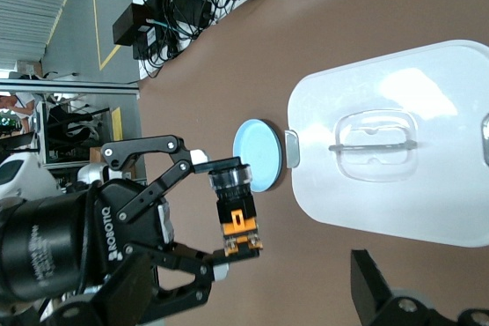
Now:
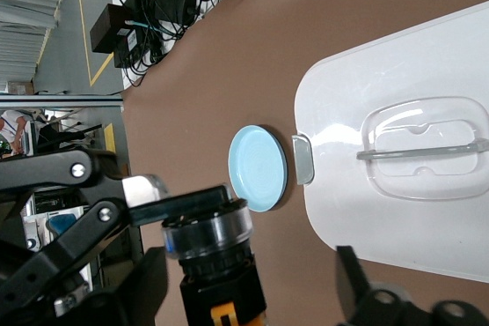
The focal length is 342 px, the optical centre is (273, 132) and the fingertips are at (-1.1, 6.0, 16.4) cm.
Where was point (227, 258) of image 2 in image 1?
[239, 190]
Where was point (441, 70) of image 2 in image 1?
[388, 91]
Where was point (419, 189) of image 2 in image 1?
[370, 174]
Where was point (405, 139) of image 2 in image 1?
[363, 138]
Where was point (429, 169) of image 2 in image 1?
[377, 160]
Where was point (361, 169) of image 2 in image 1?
[332, 158]
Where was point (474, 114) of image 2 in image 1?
[406, 123]
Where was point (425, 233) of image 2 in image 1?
[372, 205]
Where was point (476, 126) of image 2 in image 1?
[407, 131]
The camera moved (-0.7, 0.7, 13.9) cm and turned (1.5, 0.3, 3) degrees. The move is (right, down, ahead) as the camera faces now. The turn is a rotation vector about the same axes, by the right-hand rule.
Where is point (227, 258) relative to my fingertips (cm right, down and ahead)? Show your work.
Same point in image 1: (239, 190)
Lens distortion: small
Without the rotation = (239, 190) rotated by (-1.5, -0.3, -3) degrees = (240, 201)
Shift in y = 201 - 258 = -57 px
Pixels from centre = 201 - 132 = 69 px
Depth = (focal length * move down - pixels from centre * move ahead) / shift = (342 * 0.7 - 69 * 13.9) / (-57) = (239.4 - 959.1) / (-57) = -719.7 / (-57) = 12.6 cm
Right of the camera = (x - centre x) * depth / focal length = (227 - 273) * 12.6 / 342 = -1.7 cm
Down from the camera = (y - centre y) * depth / focal length = (258 - 132) * 12.6 / 342 = 4.6 cm
Offset = (right, down, depth) - fingertips = (-1.7, 4.6, 12.6) - (-1.1, 6.0, 16.4) = (-0.6, -1.4, -3.8) cm
Between the fingers? maybe
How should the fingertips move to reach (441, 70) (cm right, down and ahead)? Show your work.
Same point in image 1: (388, 91)
Lens distortion: small
Without the rotation = (388, 91) rotated by (-1.5, -0.3, -3) degrees = (384, 94)
Shift in x = 384 - 441 = -57 px
Pixels from centre = 384 - 273 = 111 px
Depth = (focal length * move right - pixels from centre * move ahead) / shift = (342 * (-0.7) - 111 * 13.9) / (-57) = (-239.4 - 1542.9) / (-57) = -1782.3 / (-57) = 31.3 cm
Right of the camera: about 15.5 cm
Down from the camera: about -5.7 cm
Offset = (right, down, depth) - fingertips = (15.5, -5.7, 31.3) - (-1.1, 6.0, 16.4) = (16.6, -11.7, 14.9) cm
Between the fingers? no
